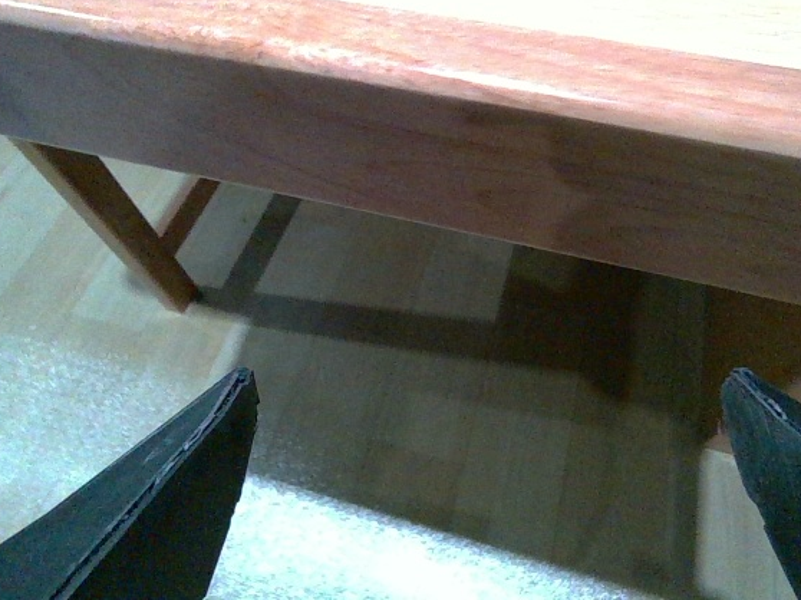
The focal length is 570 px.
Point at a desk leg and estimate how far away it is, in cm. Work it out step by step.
Position in the image: (79, 175)
Opposite edges: (93, 228), (127, 197)
Apparent size = √((127 - 93)² + (228 - 197)²) = 46 px
True size ≈ 5.1 cm
Distance = focal length × true size / apparent size = 570 × 5.1 / 46 = 63.2 cm
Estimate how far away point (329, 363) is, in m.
0.800
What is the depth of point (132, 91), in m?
0.132
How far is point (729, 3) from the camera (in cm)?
14.7
